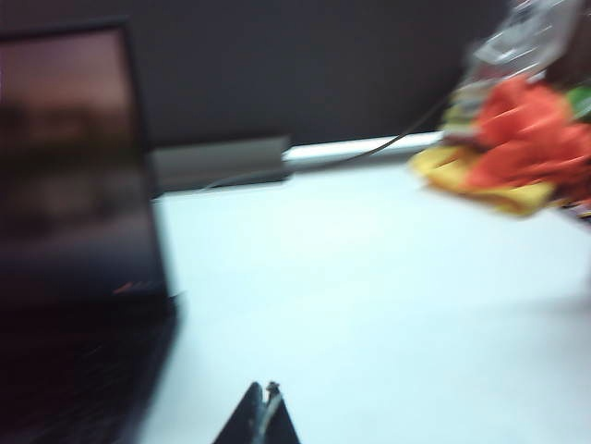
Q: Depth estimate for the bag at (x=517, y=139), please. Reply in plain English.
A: Looking through the camera, the bag at (x=517, y=139) is about 585 mm away.
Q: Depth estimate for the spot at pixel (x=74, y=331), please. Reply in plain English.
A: Looking through the camera, the spot at pixel (x=74, y=331) is about 387 mm away.
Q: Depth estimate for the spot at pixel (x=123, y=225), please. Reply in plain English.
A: Looking through the camera, the spot at pixel (x=123, y=225) is about 369 mm away.
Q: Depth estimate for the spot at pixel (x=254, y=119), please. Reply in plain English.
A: Looking through the camera, the spot at pixel (x=254, y=119) is about 773 mm away.
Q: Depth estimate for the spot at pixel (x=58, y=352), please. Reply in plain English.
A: Looking through the camera, the spot at pixel (x=58, y=352) is about 364 mm away.
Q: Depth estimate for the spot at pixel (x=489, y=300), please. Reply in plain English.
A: Looking through the camera, the spot at pixel (x=489, y=300) is about 388 mm away.
